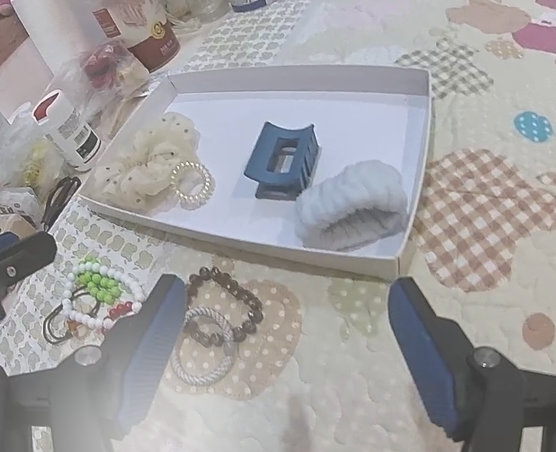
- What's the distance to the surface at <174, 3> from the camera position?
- 600 mm.
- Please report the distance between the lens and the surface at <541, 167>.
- Its depth is about 256 mm.
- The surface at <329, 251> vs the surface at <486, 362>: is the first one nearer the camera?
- No.
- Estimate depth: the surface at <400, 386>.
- That's 212 mm.
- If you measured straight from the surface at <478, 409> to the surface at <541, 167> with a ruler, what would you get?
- Somewhere around 277 mm.
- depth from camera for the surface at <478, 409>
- That's 66 mm.
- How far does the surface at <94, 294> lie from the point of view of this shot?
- It's 316 mm away.
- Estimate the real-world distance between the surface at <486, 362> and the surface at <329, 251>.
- About 170 mm apart.
